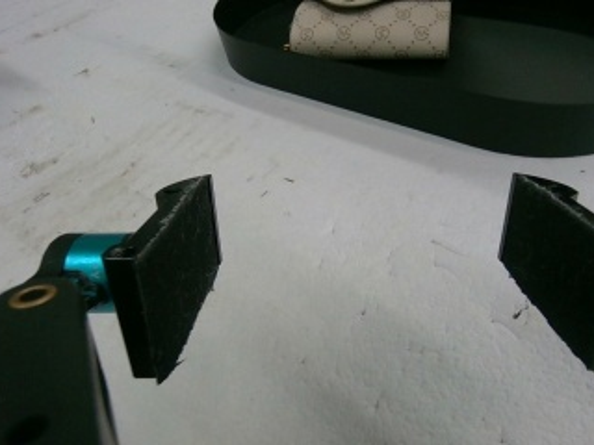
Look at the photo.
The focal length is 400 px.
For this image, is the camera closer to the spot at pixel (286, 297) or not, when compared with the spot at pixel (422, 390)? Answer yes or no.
No.
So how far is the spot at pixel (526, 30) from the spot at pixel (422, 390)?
25.0 centimetres.
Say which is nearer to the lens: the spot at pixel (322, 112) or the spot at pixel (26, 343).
The spot at pixel (26, 343).
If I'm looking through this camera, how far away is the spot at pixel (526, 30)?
25.5 centimetres.
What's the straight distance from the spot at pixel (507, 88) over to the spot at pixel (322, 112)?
10.7 centimetres.
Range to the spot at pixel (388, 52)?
24.7 centimetres.
